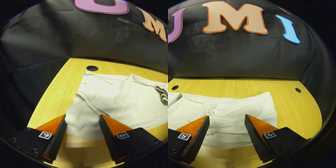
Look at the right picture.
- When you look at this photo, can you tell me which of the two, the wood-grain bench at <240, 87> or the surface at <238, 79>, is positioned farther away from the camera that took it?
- The surface at <238, 79>.
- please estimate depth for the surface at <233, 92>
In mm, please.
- 405 mm.
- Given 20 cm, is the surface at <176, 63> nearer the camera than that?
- Nope.
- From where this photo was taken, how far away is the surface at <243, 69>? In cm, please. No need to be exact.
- 48 cm.
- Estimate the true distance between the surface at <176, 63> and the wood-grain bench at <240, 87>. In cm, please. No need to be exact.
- 51 cm.
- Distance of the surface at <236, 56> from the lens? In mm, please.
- 411 mm.
